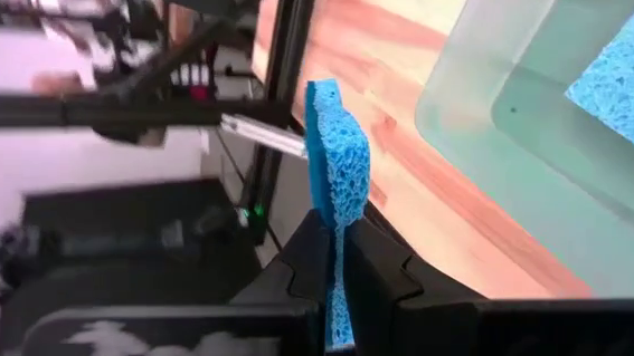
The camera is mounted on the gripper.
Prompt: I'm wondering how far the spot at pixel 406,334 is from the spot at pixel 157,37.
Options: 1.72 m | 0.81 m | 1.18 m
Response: 1.72 m

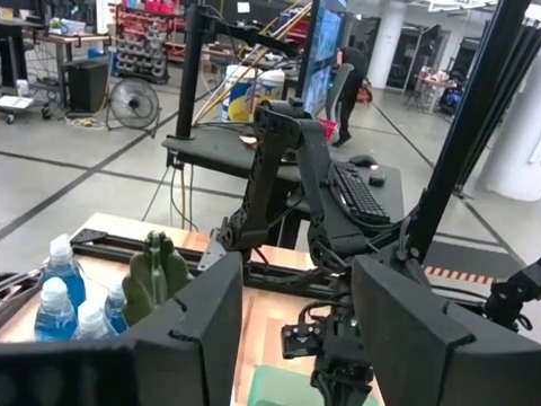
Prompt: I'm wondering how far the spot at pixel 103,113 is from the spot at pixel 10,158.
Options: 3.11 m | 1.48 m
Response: 1.48 m

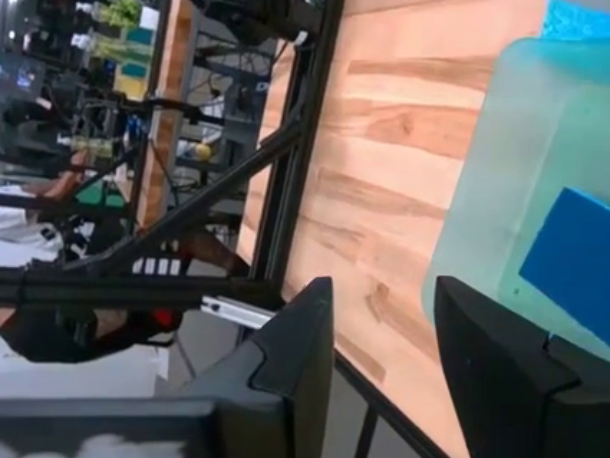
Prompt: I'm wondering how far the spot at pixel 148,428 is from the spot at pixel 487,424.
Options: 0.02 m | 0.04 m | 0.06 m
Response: 0.06 m

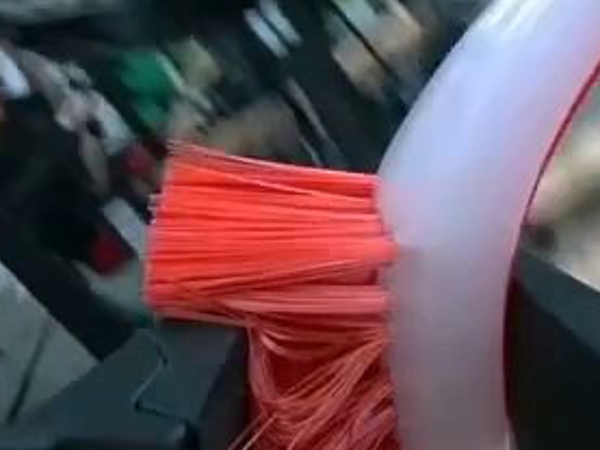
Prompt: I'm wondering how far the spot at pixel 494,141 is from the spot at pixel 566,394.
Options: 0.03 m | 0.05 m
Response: 0.03 m

